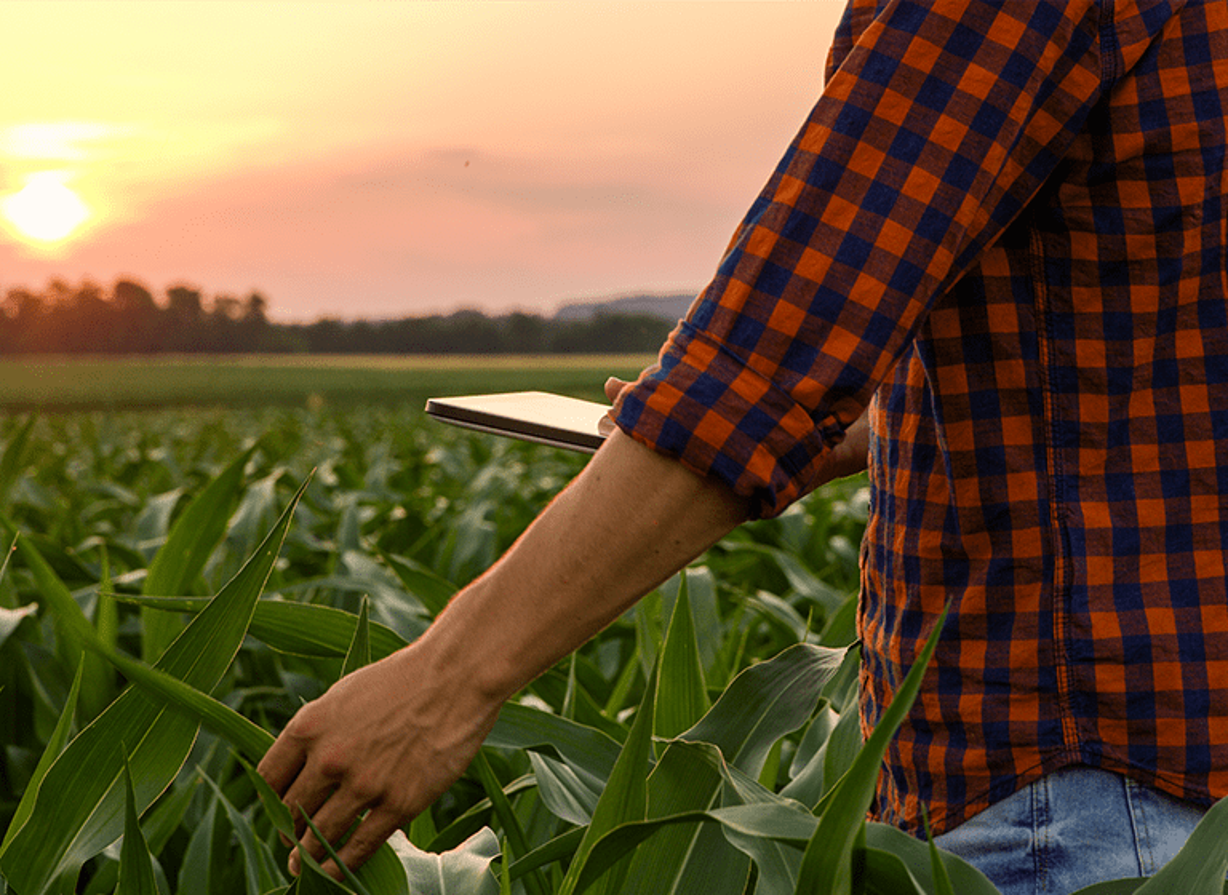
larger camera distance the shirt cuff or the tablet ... The tablet.
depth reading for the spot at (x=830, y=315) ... 1.061 meters.
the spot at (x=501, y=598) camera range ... 1.099 meters.
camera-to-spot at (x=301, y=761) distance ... 1.161 meters.
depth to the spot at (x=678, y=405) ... 1.051 meters.
